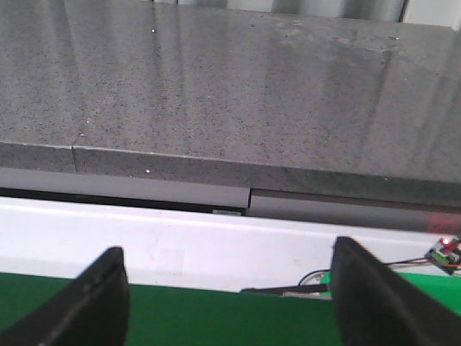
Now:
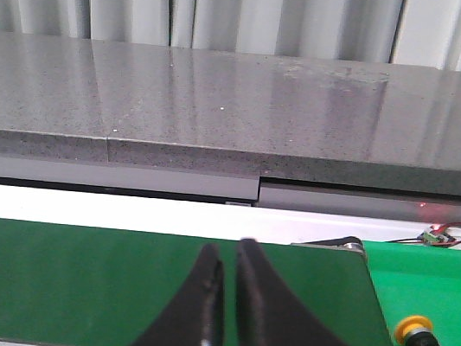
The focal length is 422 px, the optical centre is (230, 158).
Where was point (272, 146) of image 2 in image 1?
[265, 154]
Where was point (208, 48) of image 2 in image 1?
[197, 4]
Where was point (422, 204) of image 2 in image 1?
[433, 213]
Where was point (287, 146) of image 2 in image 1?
[282, 153]
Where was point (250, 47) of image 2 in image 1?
[244, 0]
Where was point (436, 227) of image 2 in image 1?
[446, 240]
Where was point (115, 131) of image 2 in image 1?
[82, 135]
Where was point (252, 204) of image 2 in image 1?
[243, 212]
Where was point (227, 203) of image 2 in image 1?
[214, 212]
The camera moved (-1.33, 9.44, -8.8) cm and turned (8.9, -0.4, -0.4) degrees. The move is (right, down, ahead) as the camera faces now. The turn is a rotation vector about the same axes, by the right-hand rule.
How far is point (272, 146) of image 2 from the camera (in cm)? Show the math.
Same point in image 1: (265, 154)
Lens distortion: small
Corrected for the turn = (265, 154) rotated by (-8.9, 0.4, 0.4) degrees = (268, 220)
Parallax in y = 220 - 146 = 74 px
Pixels from centre = 220 - 158 = 62 px
Depth = (focal length * move down - pixels from centre * move ahead) / parallax = (422 * 9.44 - 62 * (-8.8)) / 74 = (3983.68 - (-545.6)) / 74 = 4529.28 / 74 = 61.2 cm
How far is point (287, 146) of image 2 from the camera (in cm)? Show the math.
Same point in image 1: (282, 153)
Lens distortion: small
Corrected for the turn = (282, 153) rotated by (-8.9, 0.4, 0.4) degrees = (285, 219)
Parallax in y = 219 - 146 = 73 px
Pixels from centre = 219 - 158 = 61 px
Depth = (focal length * move down - pixels from centre * move ahead) / parallax = (422 * 9.44 - 61 * (-8.8)) / 73 = (3983.68 - (-536.8)) / 73 = 4520.48 / 73 = 61.9 cm
